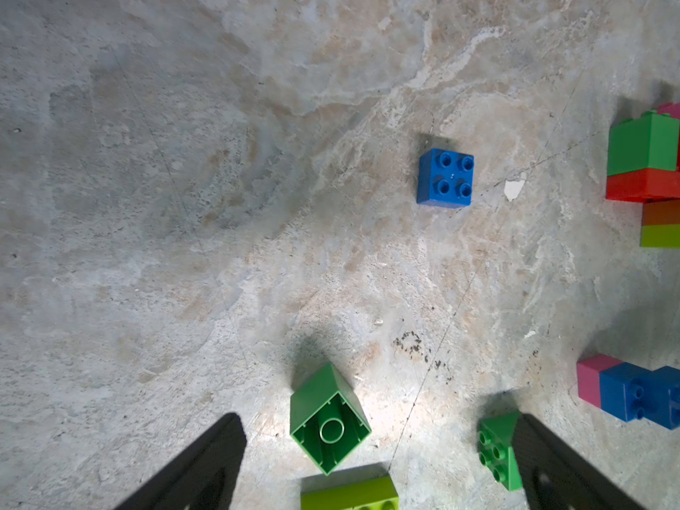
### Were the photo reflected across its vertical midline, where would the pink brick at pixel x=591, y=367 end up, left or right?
Left.

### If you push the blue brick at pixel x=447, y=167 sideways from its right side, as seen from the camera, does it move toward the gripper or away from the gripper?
Toward the gripper.

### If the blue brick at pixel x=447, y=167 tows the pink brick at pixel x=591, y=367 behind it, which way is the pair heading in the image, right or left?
Left.

